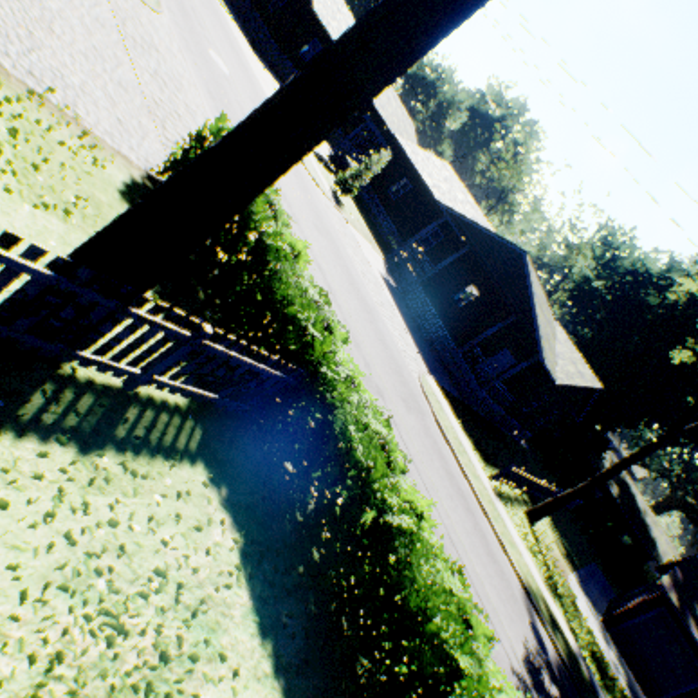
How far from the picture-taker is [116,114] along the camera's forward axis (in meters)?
11.5

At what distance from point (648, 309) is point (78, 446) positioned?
178 feet

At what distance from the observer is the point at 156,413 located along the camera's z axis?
7108 mm

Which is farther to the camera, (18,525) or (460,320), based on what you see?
(460,320)

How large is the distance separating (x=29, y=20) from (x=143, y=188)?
352 cm

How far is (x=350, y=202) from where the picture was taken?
36.3 meters

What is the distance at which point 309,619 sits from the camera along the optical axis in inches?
288

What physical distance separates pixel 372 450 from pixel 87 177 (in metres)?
6.04

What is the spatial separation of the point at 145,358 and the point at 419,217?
35.4 m

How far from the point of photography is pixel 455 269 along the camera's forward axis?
3769 cm

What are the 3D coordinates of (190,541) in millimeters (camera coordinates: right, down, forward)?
(-1744, 2134, 6317)

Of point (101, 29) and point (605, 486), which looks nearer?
point (101, 29)

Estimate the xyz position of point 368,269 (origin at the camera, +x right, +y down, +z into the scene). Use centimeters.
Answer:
(96, -370, 2731)

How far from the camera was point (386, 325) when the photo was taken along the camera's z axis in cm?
2332

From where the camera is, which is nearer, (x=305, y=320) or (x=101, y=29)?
(x=305, y=320)

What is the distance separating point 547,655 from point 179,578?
1432 cm

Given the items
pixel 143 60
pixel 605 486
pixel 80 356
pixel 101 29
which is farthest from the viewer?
pixel 605 486

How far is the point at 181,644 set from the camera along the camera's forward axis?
5.35 metres

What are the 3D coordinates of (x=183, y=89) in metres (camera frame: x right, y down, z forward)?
(-4.68, -7.32, 16.62)

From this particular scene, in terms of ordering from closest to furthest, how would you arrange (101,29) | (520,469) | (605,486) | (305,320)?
(305,320) → (101,29) → (520,469) → (605,486)

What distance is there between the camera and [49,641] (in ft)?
14.1

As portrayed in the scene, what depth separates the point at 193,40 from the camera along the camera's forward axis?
877 inches

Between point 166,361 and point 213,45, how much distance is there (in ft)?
76.0
